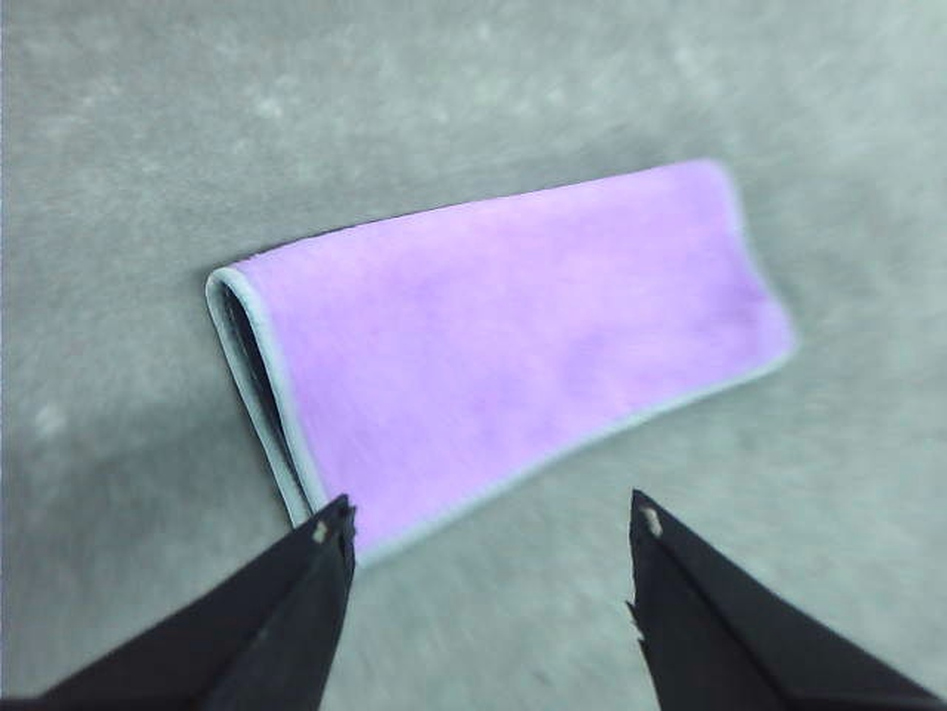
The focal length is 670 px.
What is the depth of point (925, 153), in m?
0.489
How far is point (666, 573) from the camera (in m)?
0.101
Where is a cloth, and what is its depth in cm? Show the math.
Location: (419, 356)
Endpoints: (453, 206), (554, 455)
Size in pixels = sqrt((554 - 453)^2 + (455 - 206)^2) = 269 px
True size ≈ 11.2 cm
Depth = focal length * true size / size in pixels = 670 * 11.2 / 269 = 27.9 cm
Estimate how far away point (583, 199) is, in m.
0.319
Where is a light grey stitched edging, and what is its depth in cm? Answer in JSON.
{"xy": [293, 467], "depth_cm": 23.0}
